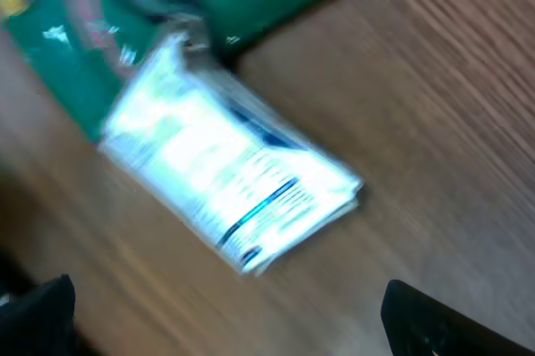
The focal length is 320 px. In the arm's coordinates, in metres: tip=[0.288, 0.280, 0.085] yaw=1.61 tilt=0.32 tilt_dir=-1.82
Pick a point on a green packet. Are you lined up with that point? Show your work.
Green packet: pixel (84, 39)
Where the gripper would land: (273, 201)
Offset right in the picture ≈ -0.105 m
Offset up in the picture ≈ 0.077 m
Picture right, in the arm's axes = (cos(yaw), sin(yaw)) = (cos(1.61), sin(1.61)) = (-0.039, 0.999)
Picture up, in the arm's axes = (-sin(yaw), cos(yaw)) = (-0.999, -0.039)
Move = offset right · picture right + offset up · picture up = -0.105 · (-0.039, 0.999) + 0.077 · (-0.999, -0.039) = (-0.073, -0.108) m
New position = tip + move = (0.288, 0.280) + (-0.073, -0.108) = (0.215, 0.172) m
Distance to move = √((-0.073)² + (-0.108)²) = 0.130 m
Lined up (within 0.02 m)? 0.130 ≥ 0.02, so no
